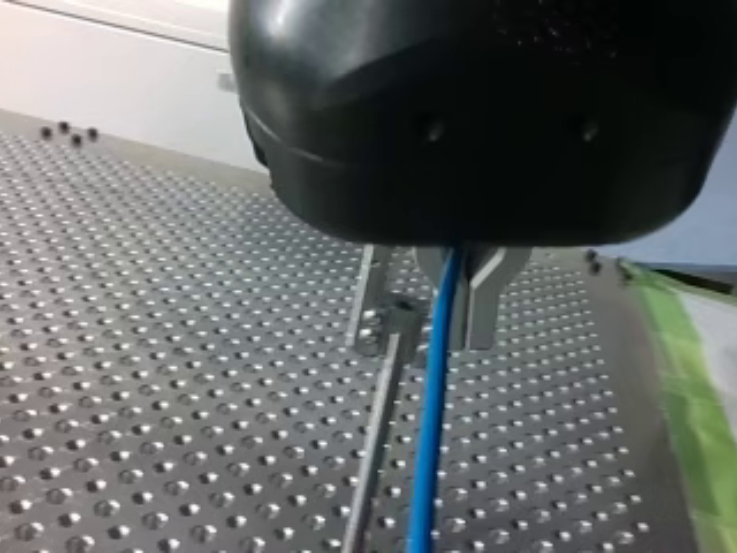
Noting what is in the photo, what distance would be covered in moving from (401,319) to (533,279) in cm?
38.5

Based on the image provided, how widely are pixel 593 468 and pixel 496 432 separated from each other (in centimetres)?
5.4

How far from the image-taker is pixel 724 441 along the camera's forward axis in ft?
1.34

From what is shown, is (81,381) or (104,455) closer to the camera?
(104,455)

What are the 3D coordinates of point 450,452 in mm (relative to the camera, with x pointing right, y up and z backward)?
(42, -90, -353)

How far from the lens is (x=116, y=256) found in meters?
0.49

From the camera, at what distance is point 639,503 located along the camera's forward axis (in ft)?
1.12

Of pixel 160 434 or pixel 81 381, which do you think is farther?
pixel 81 381

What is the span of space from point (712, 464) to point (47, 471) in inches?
13.43

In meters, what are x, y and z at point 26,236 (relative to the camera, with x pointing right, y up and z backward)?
(-0.230, 0.027, -0.491)

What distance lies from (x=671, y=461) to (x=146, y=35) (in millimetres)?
1040

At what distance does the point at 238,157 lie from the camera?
1.19 m

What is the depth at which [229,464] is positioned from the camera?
32.0cm

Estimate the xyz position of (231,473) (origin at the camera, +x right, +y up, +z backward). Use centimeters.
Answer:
(-6.2, -8.9, -32.0)

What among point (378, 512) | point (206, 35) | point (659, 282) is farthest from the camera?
point (206, 35)

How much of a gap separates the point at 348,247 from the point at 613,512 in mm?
308

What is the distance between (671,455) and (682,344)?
161 millimetres

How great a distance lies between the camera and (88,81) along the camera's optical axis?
1.19 m

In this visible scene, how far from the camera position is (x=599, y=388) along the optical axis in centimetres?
44.1

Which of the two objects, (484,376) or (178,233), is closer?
(484,376)

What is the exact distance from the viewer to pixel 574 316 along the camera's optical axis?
1.749ft

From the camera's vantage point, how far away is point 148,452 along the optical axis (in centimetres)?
32.3

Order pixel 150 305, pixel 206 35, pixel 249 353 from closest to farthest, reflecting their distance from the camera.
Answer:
pixel 249 353 → pixel 150 305 → pixel 206 35
